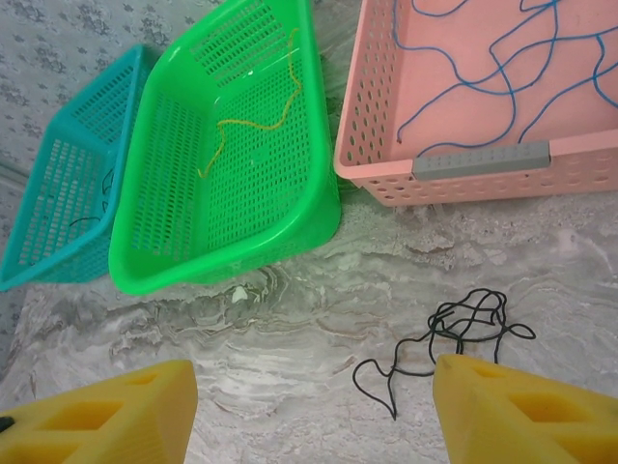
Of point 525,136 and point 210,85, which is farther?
point 210,85

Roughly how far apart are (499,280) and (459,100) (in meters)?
0.176

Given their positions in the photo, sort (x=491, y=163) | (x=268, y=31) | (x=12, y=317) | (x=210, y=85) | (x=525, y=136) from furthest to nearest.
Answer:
1. (x=12, y=317)
2. (x=210, y=85)
3. (x=268, y=31)
4. (x=525, y=136)
5. (x=491, y=163)

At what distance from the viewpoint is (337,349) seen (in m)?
0.323

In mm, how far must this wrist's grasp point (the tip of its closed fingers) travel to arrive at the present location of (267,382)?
278

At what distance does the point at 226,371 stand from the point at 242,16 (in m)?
0.435

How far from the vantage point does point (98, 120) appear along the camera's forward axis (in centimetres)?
68.2

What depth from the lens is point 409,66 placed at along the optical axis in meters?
0.398

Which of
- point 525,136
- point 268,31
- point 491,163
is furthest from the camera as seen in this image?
point 268,31

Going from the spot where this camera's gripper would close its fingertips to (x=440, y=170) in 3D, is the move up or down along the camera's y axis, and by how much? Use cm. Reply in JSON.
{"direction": "up", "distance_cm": 7.5}

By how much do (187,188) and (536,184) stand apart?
15.59 inches

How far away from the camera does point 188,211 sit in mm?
481

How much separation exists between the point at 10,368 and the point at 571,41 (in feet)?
2.864

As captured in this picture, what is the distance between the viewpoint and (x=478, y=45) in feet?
1.185

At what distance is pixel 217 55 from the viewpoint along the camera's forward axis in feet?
1.740

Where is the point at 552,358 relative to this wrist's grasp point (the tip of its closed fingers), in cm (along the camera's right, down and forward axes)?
(15.5, 4.6, 14.7)

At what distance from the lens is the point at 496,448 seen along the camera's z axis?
64 millimetres

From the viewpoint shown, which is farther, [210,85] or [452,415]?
[210,85]

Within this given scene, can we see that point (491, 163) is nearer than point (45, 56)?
Yes

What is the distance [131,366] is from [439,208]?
402 millimetres

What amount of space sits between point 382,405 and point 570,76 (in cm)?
30.0

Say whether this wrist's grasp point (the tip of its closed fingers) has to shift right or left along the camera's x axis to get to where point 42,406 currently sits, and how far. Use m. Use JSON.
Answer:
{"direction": "left", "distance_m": 0.051}

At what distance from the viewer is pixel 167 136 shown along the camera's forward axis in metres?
0.502

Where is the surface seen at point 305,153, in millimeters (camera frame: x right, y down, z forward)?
(-5, -90, 431)

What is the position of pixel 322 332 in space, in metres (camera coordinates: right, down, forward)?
(0.010, 0.089, 0.338)

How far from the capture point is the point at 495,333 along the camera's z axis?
0.865 feet

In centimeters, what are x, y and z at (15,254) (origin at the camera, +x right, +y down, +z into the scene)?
(-42.8, 3.2, 54.2)
